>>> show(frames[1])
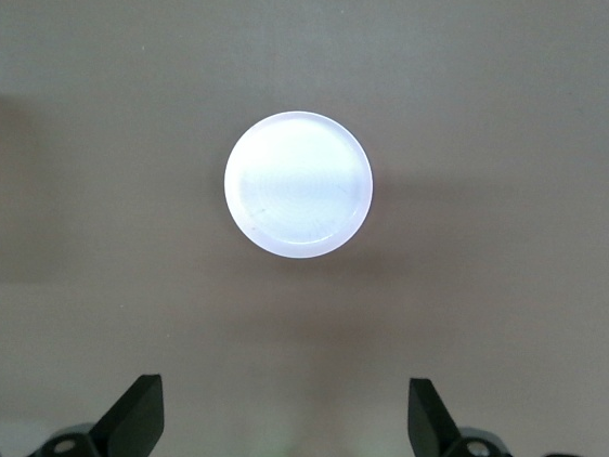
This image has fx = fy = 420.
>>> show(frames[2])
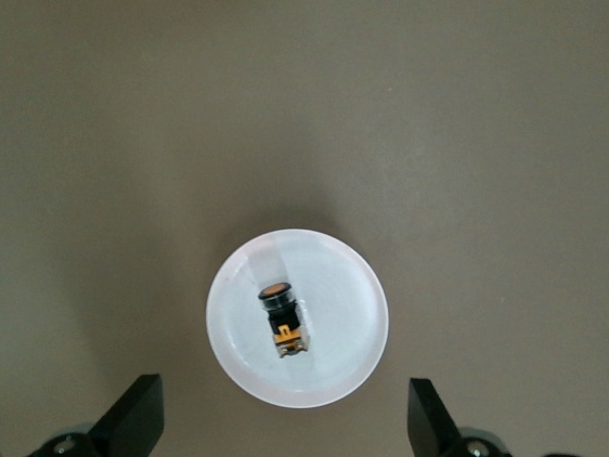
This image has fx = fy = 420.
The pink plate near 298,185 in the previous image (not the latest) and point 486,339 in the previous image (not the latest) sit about 34 cm from each other.
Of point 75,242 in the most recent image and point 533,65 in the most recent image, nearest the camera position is point 533,65 in the most recent image.
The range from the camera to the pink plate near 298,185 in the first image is 54 cm.
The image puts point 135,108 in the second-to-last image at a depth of 53 cm.
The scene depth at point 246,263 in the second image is 44 cm.
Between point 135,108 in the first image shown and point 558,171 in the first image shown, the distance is 54 cm.
